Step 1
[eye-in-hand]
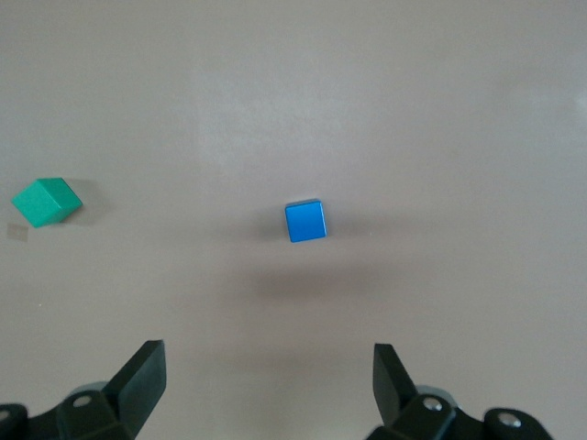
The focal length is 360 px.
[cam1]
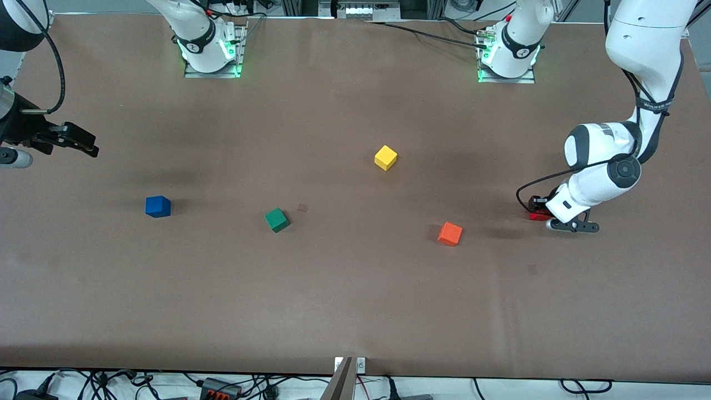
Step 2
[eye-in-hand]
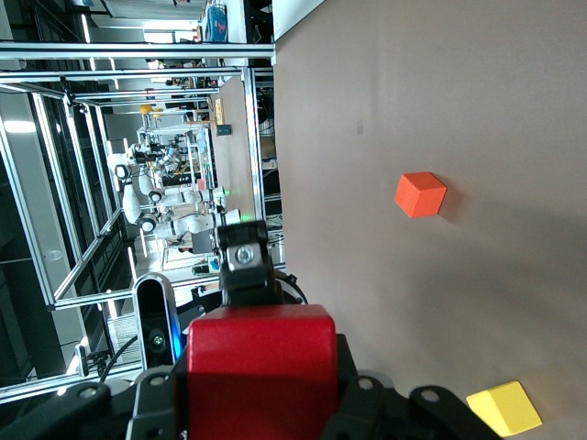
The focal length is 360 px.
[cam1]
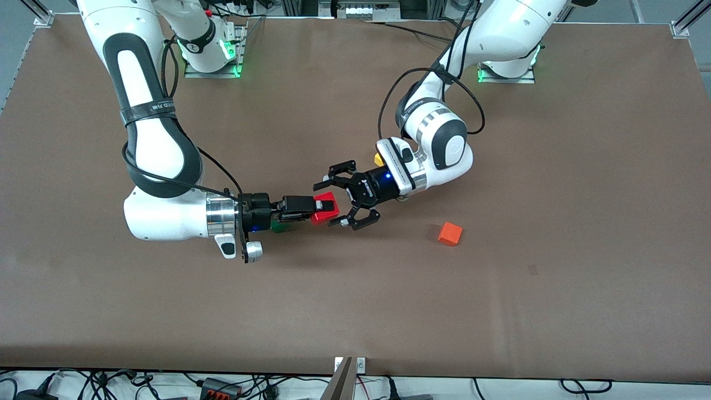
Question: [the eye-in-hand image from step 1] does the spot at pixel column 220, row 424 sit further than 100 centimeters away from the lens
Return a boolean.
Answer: false

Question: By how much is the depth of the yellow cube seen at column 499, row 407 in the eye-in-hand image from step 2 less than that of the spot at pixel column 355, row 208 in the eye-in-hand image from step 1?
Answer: 11.1 centimeters

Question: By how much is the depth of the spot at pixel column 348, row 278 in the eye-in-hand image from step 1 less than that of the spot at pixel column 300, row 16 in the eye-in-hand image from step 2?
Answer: 41.6 centimeters

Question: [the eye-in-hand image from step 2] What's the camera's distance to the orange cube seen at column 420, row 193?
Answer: approx. 50.1 centimeters

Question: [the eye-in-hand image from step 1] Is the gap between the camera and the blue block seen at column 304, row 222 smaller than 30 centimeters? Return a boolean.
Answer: false

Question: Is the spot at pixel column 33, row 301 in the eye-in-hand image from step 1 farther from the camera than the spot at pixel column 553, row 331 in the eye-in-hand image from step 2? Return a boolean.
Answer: true

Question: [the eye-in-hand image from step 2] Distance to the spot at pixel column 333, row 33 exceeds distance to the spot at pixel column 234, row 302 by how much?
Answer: approx. 60.4 centimeters

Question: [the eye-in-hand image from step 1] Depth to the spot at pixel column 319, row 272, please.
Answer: approx. 54.2 centimeters

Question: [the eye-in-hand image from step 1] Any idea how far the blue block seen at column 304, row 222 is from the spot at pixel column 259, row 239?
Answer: approx. 9.0 centimeters

